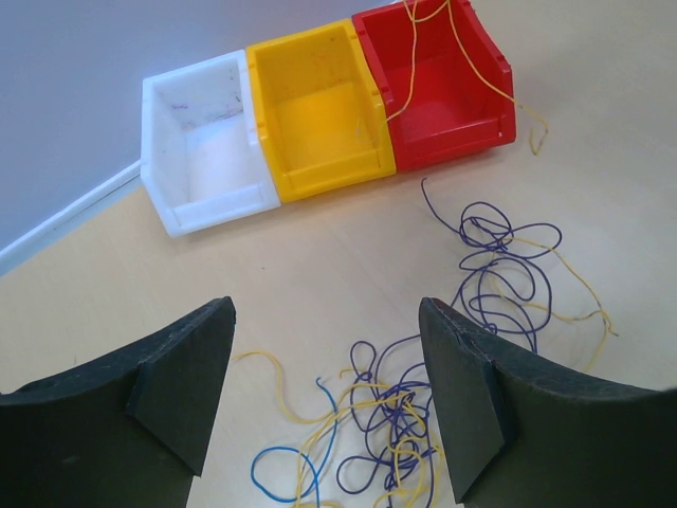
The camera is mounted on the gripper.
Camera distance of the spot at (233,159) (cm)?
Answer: 48.9cm.
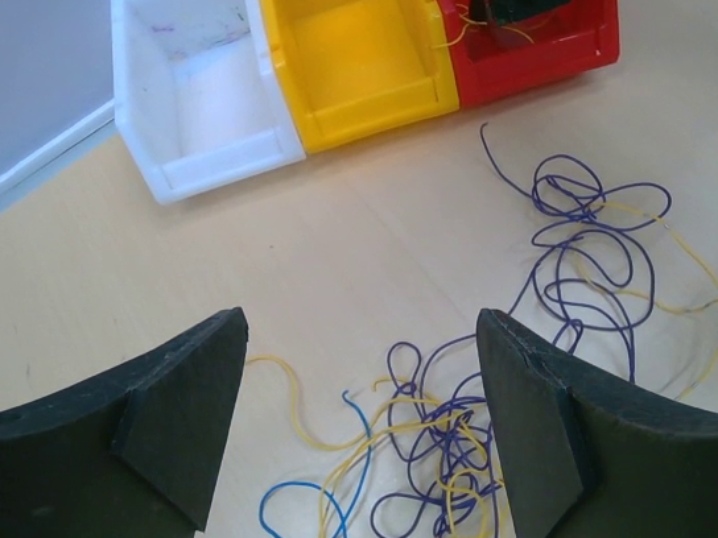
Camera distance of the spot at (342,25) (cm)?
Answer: 46.5cm.
